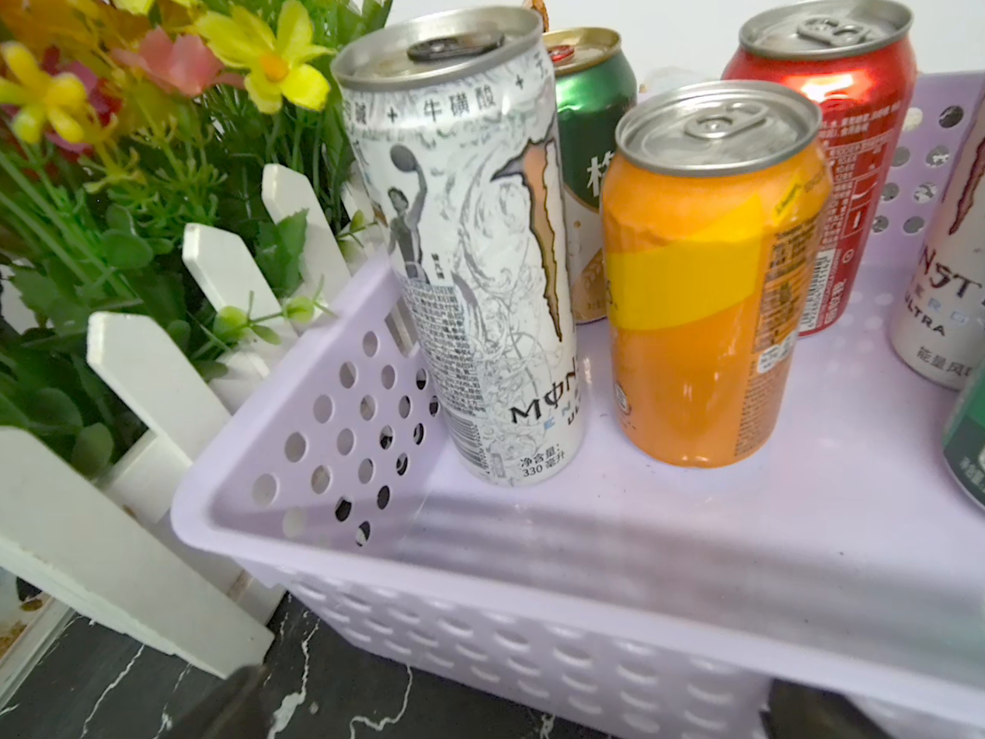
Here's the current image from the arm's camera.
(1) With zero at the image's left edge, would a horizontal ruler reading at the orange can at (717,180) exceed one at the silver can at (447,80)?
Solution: Yes
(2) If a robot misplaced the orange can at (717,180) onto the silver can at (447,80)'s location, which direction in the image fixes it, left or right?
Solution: Right
